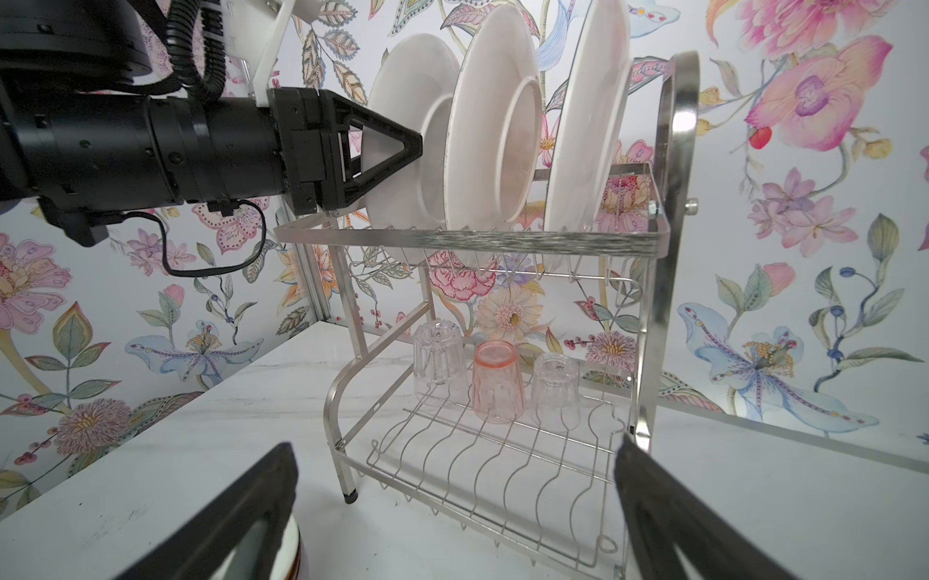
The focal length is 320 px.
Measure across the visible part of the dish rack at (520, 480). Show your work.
Actual size: about 32.3 cm
Opposite edges: (331, 256), (668, 321)
Size in the image = sqrt((668 - 331)^2 + (321 - 256)^2) = 343 px
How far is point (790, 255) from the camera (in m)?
0.40
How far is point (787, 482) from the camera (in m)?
0.37
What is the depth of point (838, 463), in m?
0.38
